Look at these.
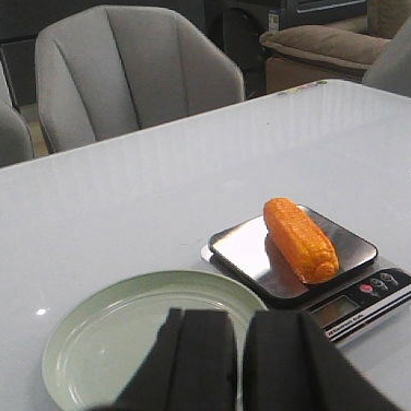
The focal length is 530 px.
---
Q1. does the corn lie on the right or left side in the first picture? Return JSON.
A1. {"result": "right"}

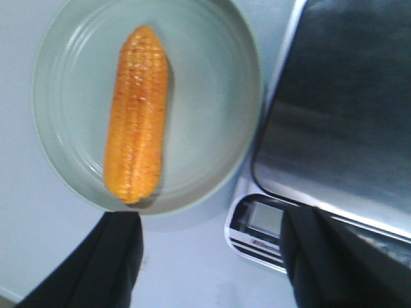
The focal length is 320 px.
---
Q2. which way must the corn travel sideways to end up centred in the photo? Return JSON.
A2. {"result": "right"}

